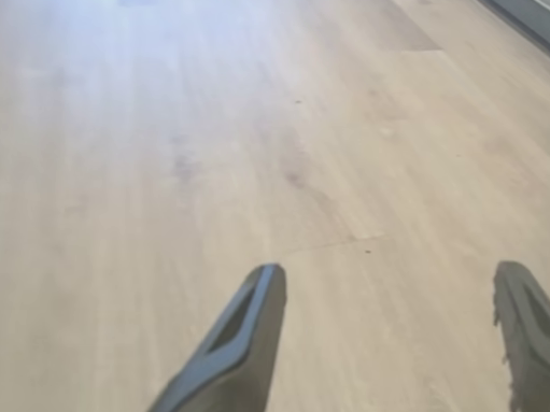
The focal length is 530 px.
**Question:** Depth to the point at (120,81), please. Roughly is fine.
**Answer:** 1119 millimetres

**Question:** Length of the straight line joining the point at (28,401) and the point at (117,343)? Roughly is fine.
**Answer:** 99 millimetres

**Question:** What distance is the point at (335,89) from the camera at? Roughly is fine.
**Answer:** 1111 millimetres

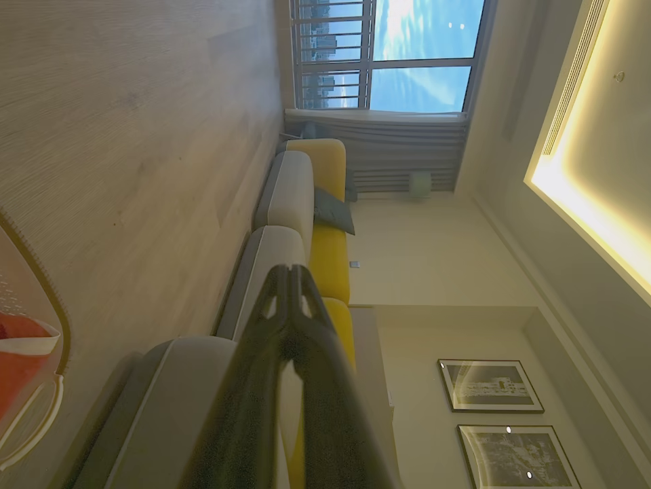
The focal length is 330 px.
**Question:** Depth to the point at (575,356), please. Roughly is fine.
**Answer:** 2498 millimetres

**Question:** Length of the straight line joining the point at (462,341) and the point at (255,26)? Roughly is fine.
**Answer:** 2969 millimetres

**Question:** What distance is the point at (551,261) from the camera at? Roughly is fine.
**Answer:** 3004 millimetres

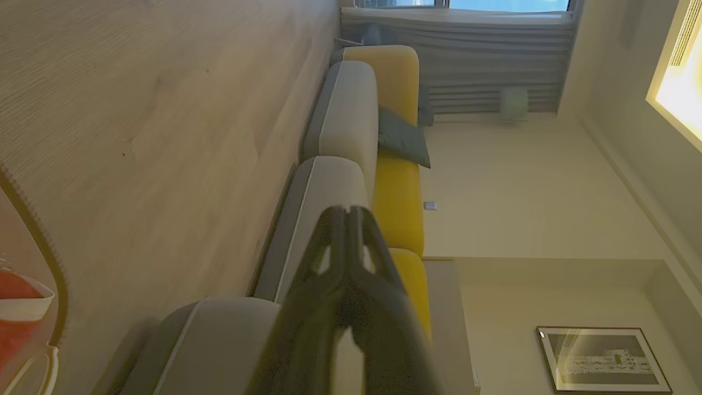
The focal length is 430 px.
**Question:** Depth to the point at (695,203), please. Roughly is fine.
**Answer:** 2665 millimetres

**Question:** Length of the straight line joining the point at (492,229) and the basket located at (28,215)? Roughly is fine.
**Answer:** 2859 millimetres

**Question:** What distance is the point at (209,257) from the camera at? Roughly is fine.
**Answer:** 1164 millimetres

